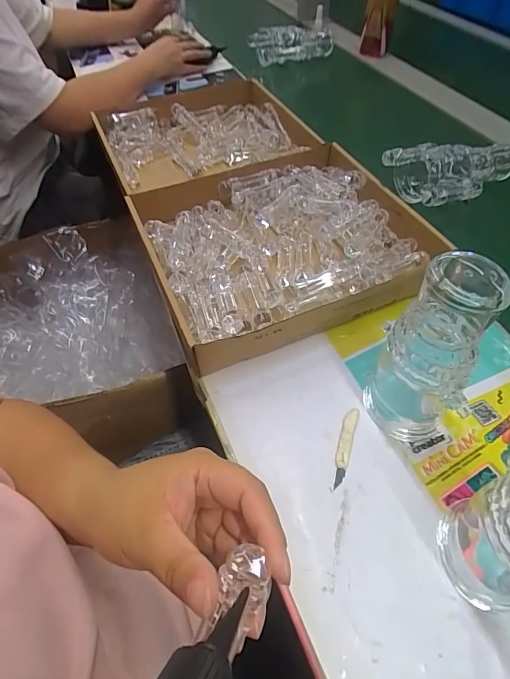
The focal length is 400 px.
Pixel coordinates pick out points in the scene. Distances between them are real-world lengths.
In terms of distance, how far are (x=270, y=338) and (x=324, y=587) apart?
0.22 meters

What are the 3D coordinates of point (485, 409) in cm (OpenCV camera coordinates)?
(22.6, 6.8, 39.5)

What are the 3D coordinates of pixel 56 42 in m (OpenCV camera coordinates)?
(-0.504, -0.752, 1.016)

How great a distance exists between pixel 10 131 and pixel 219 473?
784 millimetres

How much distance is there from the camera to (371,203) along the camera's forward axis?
1.724 feet

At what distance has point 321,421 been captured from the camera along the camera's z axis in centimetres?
39.2

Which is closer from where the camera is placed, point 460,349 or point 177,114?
point 460,349

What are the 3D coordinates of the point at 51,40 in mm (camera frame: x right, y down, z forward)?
(-510, -750, 1005)

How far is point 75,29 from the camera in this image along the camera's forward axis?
1.05 meters

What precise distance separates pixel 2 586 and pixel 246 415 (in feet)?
0.77

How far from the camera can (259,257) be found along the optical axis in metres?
0.50

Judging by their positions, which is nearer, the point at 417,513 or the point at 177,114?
the point at 417,513

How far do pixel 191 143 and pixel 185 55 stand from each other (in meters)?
0.34

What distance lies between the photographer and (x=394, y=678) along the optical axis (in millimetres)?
280

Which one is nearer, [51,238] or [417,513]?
[417,513]

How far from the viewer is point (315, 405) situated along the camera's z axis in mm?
403

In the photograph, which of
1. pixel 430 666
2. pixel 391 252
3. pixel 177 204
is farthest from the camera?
pixel 177 204

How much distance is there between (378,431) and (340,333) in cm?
11.9

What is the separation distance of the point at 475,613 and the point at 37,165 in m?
0.99

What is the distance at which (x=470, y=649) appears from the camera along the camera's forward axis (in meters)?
0.29

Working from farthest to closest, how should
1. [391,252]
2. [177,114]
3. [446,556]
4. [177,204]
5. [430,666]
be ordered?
[177,114]
[177,204]
[391,252]
[446,556]
[430,666]

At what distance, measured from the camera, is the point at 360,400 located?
405 mm

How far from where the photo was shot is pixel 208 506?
0.732 ft
